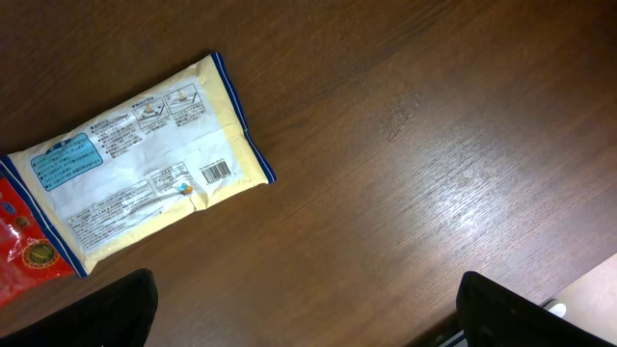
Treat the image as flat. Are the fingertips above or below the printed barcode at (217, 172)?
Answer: Below
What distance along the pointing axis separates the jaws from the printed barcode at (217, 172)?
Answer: Around 20.5 cm
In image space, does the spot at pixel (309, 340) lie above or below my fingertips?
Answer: Below
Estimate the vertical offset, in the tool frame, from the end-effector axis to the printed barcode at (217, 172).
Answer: 5.5 cm down
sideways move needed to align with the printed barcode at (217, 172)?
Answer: 8.7 cm to the left
